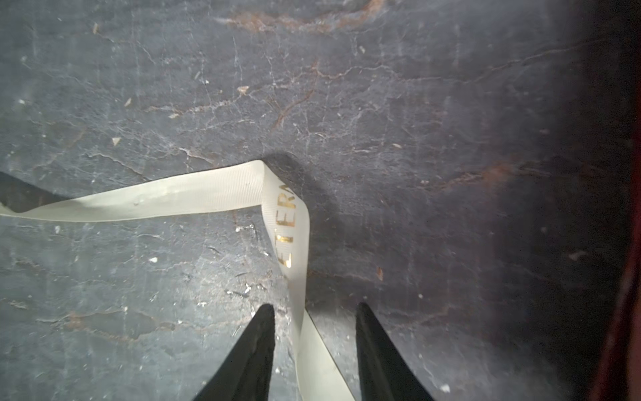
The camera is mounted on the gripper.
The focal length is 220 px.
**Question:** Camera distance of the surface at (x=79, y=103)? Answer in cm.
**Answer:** 14.9 centimeters

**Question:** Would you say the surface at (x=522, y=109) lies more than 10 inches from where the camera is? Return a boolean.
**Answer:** false

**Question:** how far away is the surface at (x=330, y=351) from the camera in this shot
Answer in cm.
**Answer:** 12.8 centimeters

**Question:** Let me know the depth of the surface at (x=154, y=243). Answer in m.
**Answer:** 0.141 meters

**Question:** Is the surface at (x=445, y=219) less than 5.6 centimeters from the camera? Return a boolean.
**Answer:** false

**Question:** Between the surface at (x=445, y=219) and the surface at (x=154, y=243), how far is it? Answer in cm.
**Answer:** 17.4 centimeters

